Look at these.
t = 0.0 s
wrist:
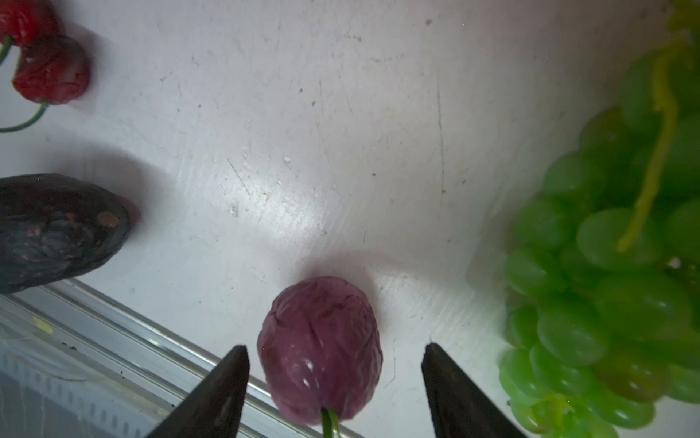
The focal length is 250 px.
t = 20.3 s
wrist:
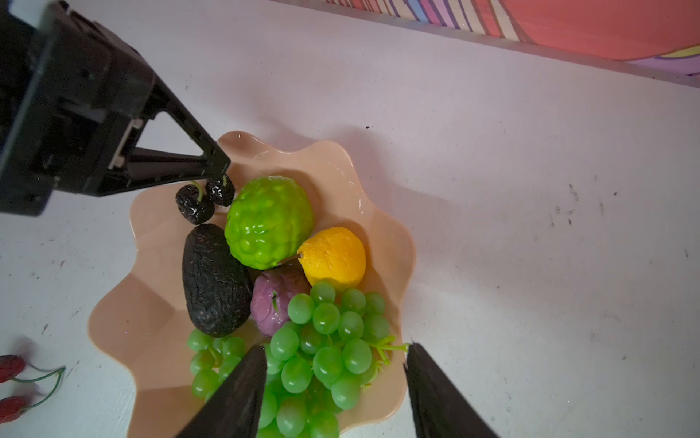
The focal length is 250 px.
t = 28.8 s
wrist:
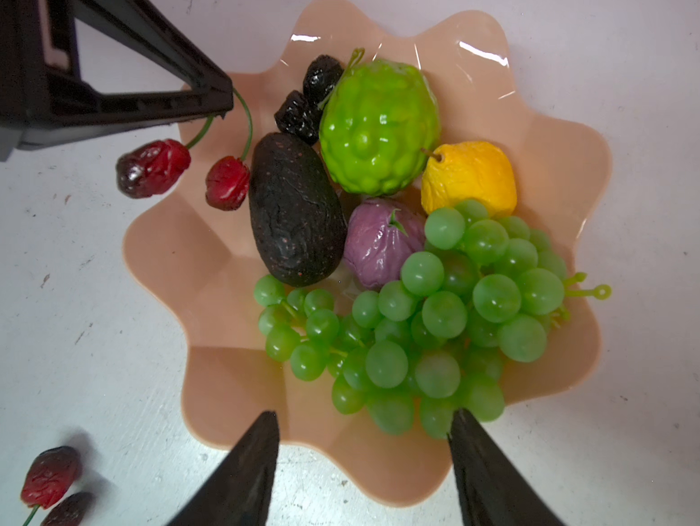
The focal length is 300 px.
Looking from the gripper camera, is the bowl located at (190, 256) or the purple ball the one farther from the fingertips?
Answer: bowl
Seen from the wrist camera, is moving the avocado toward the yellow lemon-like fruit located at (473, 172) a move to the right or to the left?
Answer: right
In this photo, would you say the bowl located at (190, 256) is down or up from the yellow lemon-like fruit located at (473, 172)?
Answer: down
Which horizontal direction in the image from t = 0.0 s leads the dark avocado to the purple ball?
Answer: right
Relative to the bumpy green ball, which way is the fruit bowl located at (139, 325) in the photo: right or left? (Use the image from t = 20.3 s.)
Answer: left
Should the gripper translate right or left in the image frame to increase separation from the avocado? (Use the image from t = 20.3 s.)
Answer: right
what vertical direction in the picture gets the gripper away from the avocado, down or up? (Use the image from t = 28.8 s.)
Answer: down
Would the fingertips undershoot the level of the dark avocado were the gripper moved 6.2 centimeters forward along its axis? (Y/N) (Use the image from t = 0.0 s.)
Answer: N
